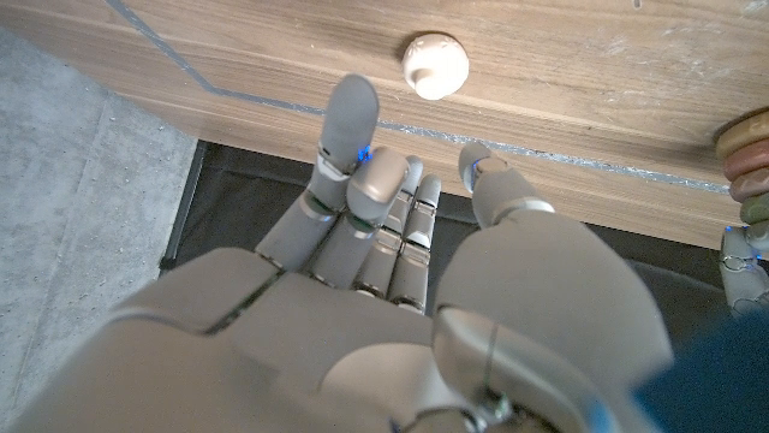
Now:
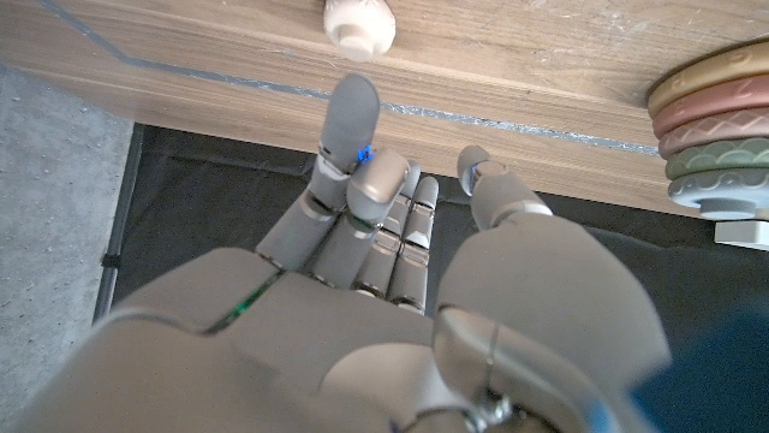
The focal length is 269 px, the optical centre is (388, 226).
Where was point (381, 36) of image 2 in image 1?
[452, 76]
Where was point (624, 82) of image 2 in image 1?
[696, 122]
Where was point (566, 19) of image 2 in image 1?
[642, 65]
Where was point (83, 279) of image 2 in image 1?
[143, 278]
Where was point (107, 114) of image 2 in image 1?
[178, 132]
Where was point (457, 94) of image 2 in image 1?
[514, 127]
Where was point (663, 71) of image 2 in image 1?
[742, 113]
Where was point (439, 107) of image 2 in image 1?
[492, 138]
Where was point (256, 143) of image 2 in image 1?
[304, 162]
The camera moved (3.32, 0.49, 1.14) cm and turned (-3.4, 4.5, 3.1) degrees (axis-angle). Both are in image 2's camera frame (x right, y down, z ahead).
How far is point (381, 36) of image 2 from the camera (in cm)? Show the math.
Same point in image 1: (452, 76)
Lens distortion: small, but non-square pixels can throw off triangulation
Depth ≈ 18.3 cm
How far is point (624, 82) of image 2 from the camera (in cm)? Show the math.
Same point in image 1: (696, 122)
Lens distortion: small, but non-square pixels can throw off triangulation
Depth ≈ 21.7 cm
